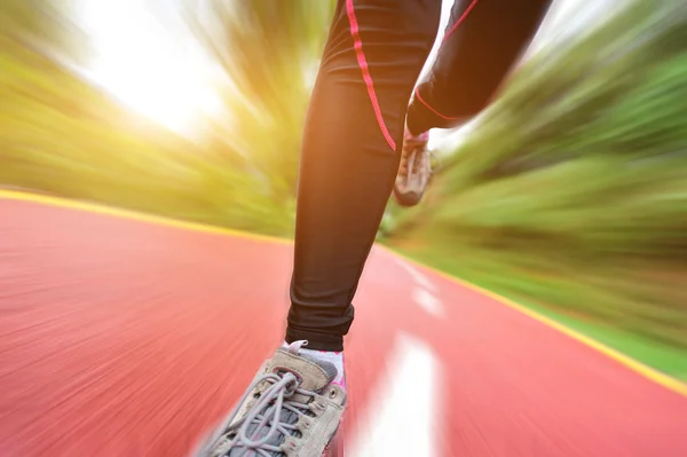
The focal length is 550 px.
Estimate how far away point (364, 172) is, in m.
0.638
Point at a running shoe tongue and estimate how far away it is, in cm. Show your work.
Position in the image: (303, 370)
Opposite edges: (271, 359), (333, 379)
Size in the image = √((333 − 271)² + (379 − 359)²) = 65 px
Real size ≈ 7.5 cm
Depth = focal length × real size ÷ size in the image = 550 × 7.5 ÷ 65 = 63.5 cm
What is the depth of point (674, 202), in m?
1.620
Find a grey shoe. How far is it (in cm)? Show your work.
Position in the image: (412, 170)
Opposite edges: (408, 205), (418, 135)
Size in the image = √((418 − 408)² + (205 − 135)²) = 71 px
Real size ≈ 17.0 cm
Depth = focal length × real size ÷ size in the image = 550 × 17.0 ÷ 71 = 131.7 cm
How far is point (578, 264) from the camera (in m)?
1.796
